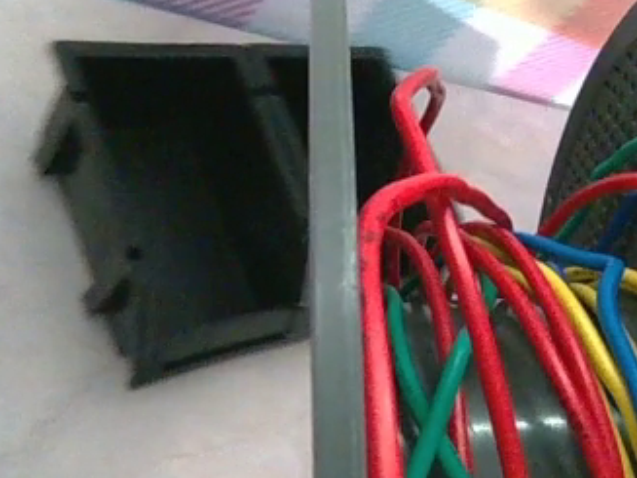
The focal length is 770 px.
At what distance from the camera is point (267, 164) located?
467mm

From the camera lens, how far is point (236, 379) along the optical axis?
47.0 centimetres

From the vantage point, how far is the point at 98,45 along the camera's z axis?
42.6 centimetres

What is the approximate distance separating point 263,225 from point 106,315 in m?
0.109

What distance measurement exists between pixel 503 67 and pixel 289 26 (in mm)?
221

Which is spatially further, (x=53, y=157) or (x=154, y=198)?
(x=154, y=198)

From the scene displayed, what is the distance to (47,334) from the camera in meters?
0.423

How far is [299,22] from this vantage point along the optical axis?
0.639m

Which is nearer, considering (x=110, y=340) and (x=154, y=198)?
(x=110, y=340)

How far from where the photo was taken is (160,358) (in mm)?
406

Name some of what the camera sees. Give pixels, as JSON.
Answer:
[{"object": "cables", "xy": [577, 414]}]

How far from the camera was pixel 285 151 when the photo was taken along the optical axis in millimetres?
465

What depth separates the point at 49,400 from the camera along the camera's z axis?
0.407 metres

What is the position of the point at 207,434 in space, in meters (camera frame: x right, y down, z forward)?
(-0.065, 0.114, 0.444)

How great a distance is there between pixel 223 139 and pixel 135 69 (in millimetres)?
75

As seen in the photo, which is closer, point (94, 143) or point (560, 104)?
point (94, 143)

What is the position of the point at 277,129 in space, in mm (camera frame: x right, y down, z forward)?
(-24, -64, 469)

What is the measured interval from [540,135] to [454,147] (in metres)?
0.132
